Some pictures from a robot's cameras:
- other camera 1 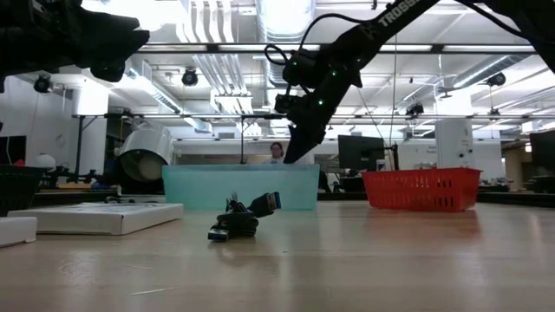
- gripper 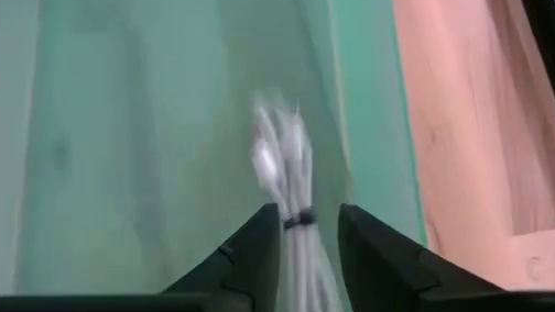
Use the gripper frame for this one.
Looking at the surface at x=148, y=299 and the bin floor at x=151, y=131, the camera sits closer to the surface at x=148, y=299.
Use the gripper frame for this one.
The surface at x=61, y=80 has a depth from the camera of 19.4 cm.
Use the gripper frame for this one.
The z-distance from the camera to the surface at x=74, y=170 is 18.4 cm.
